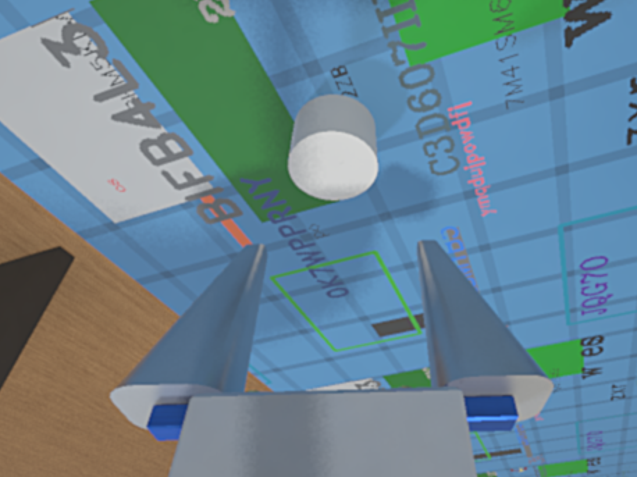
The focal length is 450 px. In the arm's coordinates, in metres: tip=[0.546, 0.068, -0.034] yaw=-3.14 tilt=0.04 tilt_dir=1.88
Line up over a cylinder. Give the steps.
Cylinder: pixel (333, 148)
Going straight down, the gripper lands at: (343, 168)
Gap right in the image ~ -0.004 m
Gap up in the image ~ 0.011 m
Image right, in the arm's axes = (cos(yaw), sin(yaw)) = (cos(-3.14), sin(-3.14)) = (-1.000, -0.002)
Image up, in the arm's axes = (-sin(yaw), cos(yaw)) = (0.002, -1.000)
Move = gap right * image right + gap up * image up = -0.004 * (-1.000, -0.002) + 0.011 * (0.002, -1.000) = (0.004, -0.011) m
Goal = tip + move = (0.546, 0.068) + (0.004, -0.011) = (0.550, 0.057) m
Length of the move = sqrt(0.004**2 + (-0.011)**2) = 0.012 m
Lined up before moving (within 0.02 m)? 0.012 < 0.02, so yes
